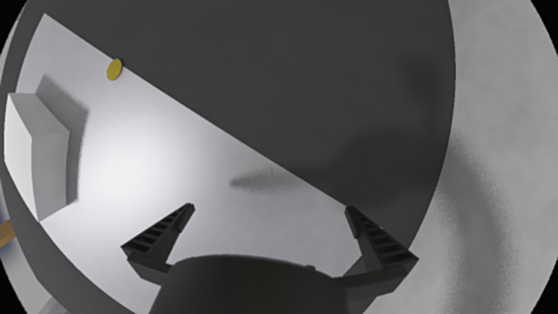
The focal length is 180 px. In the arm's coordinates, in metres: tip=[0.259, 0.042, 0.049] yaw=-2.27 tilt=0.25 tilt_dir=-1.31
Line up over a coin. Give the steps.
Coin: pixel (114, 70)
Going straight down, the gripper lands at: (264, 190)
Gap right in the picture: about -0.135 m
Gap up in the picture: about 0.107 m
Picture right, in the arm's axes = (cos(yaw), sin(yaw)) = (cos(-2.27), sin(-2.27)) = (-0.644, -0.765)
Picture up, in the arm's axes = (-sin(yaw), cos(yaw)) = (0.765, -0.644)
Move = gap right * picture right + gap up * picture up = -0.135 * (-0.644, -0.765) + 0.107 * (0.765, -0.644) = (0.169, 0.034) m
Target = tip + move = (0.259, 0.042) + (0.169, 0.034) = (0.428, 0.076) m
Distance to move = sqrt(0.169^2 + 0.034^2) = 0.172 m
Lined up before the move (within 0.02 m)? 0.172 >= 0.02, so no
